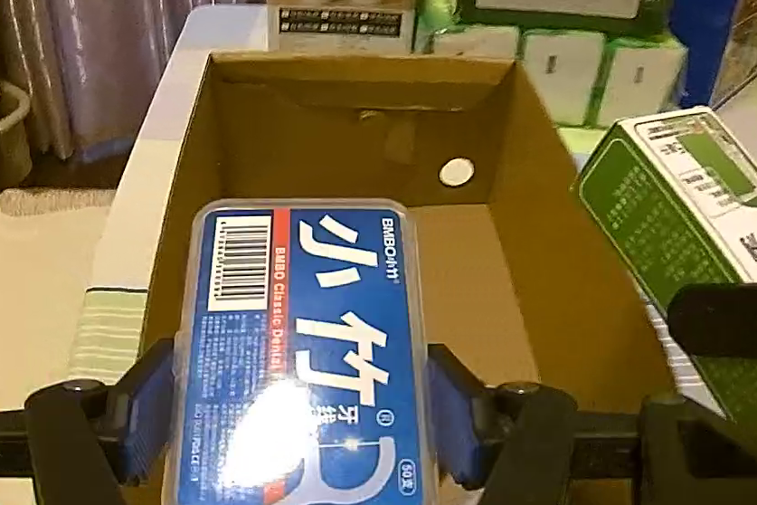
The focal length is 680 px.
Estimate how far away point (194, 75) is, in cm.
66.8
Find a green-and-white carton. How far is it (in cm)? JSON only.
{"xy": [670, 187], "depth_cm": 16.6}
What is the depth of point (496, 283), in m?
0.453
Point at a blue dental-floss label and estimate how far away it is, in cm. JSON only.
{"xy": [303, 416], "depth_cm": 12.9}
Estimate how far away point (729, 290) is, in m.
0.144
